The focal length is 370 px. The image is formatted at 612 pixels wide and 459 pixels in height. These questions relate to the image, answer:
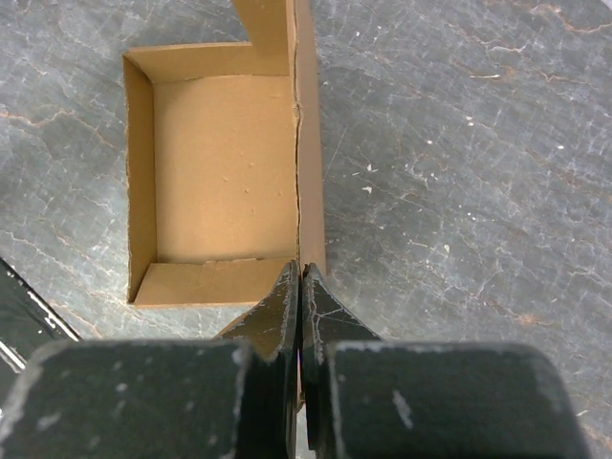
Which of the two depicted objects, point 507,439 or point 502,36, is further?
point 502,36

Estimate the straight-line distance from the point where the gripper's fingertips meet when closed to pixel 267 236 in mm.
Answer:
260

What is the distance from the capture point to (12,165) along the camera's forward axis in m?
0.432

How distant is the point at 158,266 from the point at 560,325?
17.78 inches

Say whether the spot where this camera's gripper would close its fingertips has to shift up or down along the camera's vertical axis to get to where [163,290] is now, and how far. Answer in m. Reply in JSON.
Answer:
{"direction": "down", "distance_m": 0.043}

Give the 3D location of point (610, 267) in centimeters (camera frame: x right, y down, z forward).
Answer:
(34.5, 4.1, 41.9)

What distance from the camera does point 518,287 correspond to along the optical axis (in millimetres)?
419

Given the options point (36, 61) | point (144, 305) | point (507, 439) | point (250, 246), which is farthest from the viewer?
point (36, 61)

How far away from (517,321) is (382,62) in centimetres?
33.4

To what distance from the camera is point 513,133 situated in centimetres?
42.6

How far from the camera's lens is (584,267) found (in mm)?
419

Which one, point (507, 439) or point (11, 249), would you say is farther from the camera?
point (11, 249)

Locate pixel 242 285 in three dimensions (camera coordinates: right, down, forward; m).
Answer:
(-0.063, 0.055, 0.373)

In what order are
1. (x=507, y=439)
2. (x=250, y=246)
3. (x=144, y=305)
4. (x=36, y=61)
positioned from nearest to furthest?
(x=507, y=439)
(x=144, y=305)
(x=250, y=246)
(x=36, y=61)

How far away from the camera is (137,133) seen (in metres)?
0.389

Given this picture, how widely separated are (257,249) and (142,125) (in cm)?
18.0

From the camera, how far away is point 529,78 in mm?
428

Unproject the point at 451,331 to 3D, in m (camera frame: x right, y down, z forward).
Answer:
(0.164, 0.113, 0.418)

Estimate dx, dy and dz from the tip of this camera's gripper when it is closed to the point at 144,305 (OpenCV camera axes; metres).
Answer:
(-0.156, 0.057, 0.216)

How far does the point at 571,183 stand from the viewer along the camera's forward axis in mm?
423

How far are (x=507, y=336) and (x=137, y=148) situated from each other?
453 mm

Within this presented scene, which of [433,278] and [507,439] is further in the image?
[433,278]

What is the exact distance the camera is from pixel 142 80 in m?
0.399

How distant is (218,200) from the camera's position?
0.407 metres

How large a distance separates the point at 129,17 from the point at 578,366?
2.150 feet

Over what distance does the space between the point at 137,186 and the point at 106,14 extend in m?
0.225

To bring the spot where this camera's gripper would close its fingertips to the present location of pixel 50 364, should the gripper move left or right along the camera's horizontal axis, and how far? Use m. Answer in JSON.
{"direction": "left", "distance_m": 0.021}
